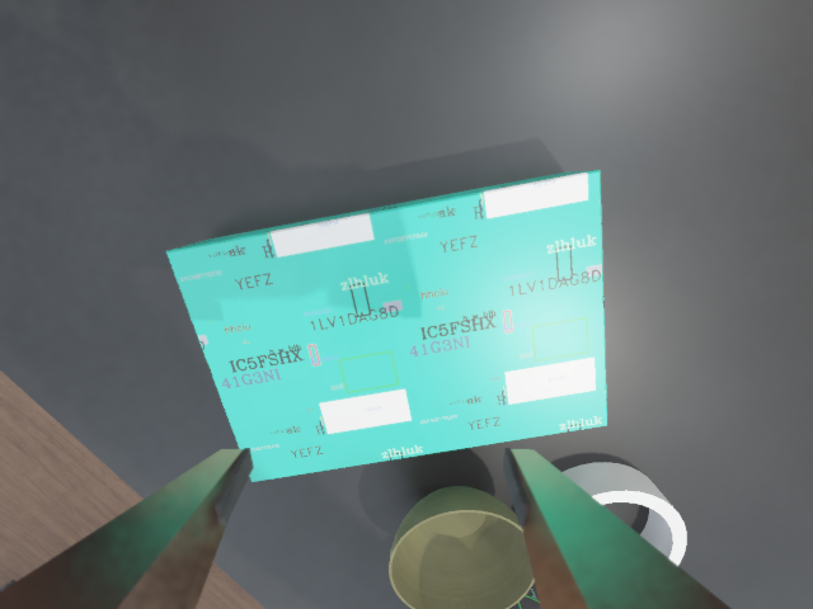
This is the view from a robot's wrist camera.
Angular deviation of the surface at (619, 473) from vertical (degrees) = 0
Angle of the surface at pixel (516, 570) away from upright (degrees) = 17
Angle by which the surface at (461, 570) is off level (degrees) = 56
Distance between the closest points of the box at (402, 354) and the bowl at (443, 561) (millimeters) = 32
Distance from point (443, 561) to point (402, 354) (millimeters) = 160
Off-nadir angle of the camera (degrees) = 17
